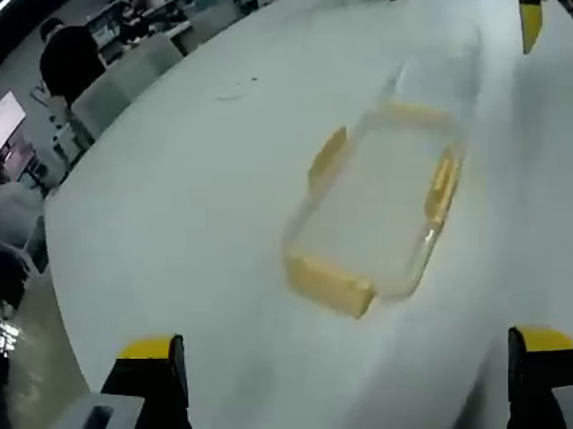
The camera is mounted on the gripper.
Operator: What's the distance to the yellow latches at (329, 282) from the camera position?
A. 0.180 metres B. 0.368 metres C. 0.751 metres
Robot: A
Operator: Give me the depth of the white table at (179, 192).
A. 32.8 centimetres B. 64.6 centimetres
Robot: A
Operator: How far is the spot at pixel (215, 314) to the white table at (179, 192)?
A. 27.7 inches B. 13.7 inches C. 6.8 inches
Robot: C
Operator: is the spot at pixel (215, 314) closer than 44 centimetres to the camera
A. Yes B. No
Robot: A
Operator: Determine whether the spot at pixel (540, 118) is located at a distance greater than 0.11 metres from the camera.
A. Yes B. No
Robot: A
